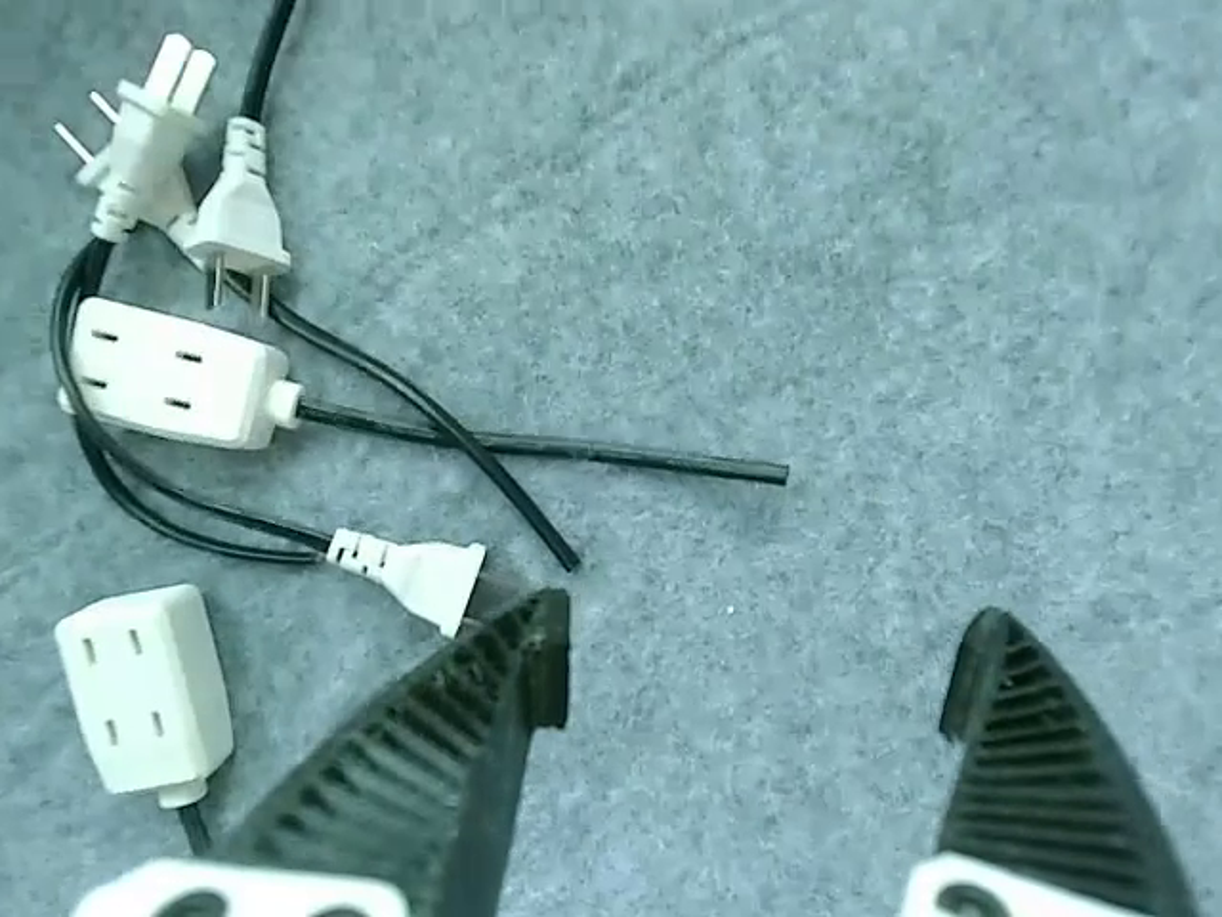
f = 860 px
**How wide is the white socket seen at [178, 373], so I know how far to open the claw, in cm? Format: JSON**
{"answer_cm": 2.9}

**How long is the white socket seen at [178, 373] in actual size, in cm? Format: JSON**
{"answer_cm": 5.6}

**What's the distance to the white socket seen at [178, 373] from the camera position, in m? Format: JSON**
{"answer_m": 0.215}

